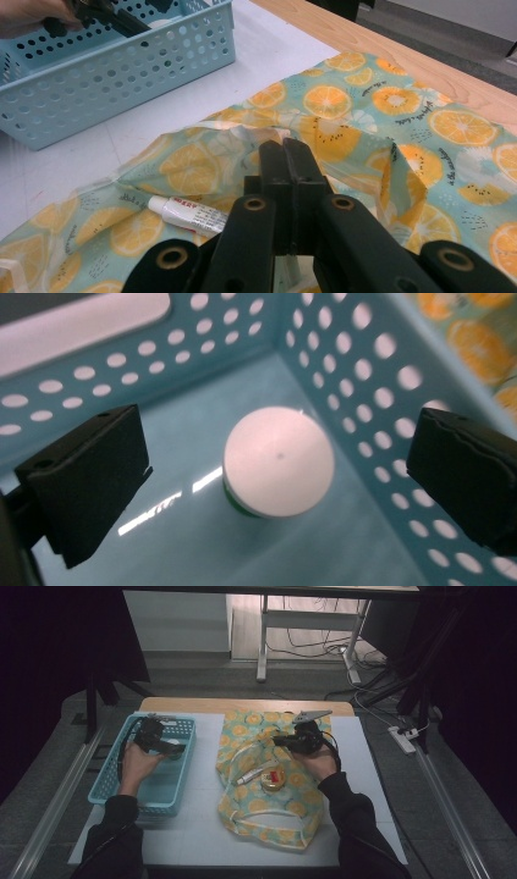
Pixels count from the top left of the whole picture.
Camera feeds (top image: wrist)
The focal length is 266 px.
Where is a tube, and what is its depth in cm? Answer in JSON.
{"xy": [189, 214], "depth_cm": 20.7}
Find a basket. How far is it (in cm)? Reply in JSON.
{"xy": [123, 55], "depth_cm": 27.5}
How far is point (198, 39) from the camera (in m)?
0.311
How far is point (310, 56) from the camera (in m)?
0.355
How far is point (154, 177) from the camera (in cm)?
21.2
